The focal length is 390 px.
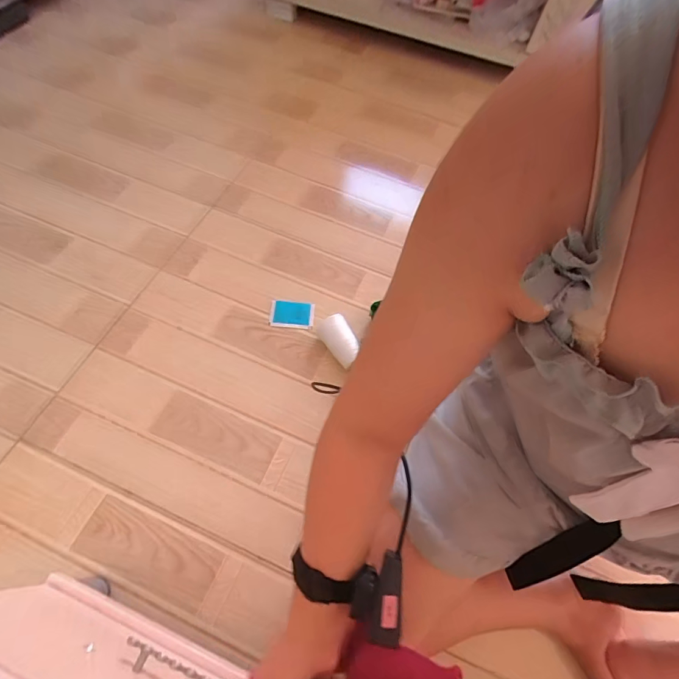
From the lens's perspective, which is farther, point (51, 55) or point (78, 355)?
point (51, 55)

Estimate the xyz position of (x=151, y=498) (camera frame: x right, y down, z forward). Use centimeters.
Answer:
(-29.9, 25.2, 62.6)

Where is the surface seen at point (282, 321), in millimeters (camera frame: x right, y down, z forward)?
(-113, -36, 783)

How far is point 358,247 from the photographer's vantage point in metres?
0.860

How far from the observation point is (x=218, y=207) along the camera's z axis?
898mm

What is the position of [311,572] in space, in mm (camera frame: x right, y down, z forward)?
(-25, 207, 350)

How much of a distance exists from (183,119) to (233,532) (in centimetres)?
97.2

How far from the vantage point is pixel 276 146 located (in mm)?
985

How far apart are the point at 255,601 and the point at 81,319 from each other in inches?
23.44

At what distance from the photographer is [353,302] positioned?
31.89 inches

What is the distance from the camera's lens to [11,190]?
0.872 metres

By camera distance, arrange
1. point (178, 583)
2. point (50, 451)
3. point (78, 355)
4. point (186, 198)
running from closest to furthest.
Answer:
point (178, 583) → point (50, 451) → point (78, 355) → point (186, 198)

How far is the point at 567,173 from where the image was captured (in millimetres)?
163

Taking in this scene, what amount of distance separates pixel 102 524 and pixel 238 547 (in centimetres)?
21.2

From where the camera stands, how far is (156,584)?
1.883ft

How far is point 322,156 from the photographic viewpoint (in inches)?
37.80

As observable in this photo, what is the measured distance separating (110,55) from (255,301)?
2.407 feet

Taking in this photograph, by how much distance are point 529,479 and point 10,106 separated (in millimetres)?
1362

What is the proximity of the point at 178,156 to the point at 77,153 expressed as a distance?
0.234 m

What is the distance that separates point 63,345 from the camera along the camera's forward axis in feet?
2.398

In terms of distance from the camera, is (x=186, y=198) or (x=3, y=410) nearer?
(x=3, y=410)

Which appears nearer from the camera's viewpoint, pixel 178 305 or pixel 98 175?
pixel 178 305

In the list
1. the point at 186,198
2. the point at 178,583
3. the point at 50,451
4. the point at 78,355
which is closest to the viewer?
the point at 178,583
